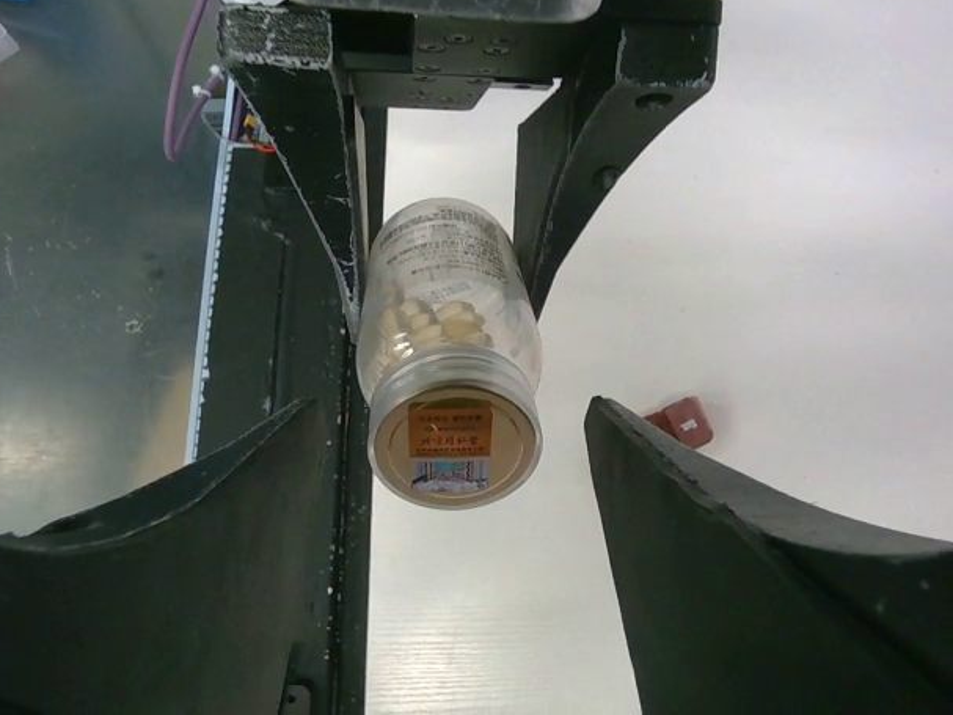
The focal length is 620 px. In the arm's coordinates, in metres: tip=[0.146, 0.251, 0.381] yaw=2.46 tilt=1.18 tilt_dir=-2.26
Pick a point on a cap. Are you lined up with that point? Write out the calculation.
Cap: pixel (456, 440)
Spot straight below the gripper: (454, 411)
Offset right in the picture ≈ 0.000 m
Offset up in the picture ≈ -0.008 m
Picture right, in the arm's axes = (cos(yaw), sin(yaw)) = (cos(2.46), sin(2.46)) = (-0.777, 0.630)
Picture up, in the arm's axes = (-sin(yaw), cos(yaw)) = (-0.630, -0.777)
Move = offset right × picture right + offset up × picture up = 0.000 × (-0.777, 0.630) + (-0.008) × (-0.630, -0.777) = (0.005, 0.006) m
Target = tip + move = (0.146, 0.251) + (0.005, 0.006) = (0.151, 0.257) m
Length of the move = √(0.005² + 0.006²) = 0.008 m
Lined up (within 0.02 m)? 0.008 < 0.02, so yes
